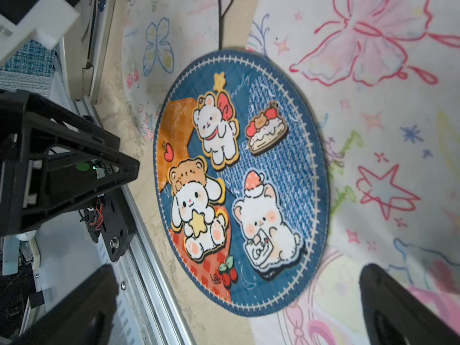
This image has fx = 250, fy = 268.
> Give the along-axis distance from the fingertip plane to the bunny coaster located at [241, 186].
0.088m
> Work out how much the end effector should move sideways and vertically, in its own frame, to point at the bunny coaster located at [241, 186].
0.001m right, then 0.023m down
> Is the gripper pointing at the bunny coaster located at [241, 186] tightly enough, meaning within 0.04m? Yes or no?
yes
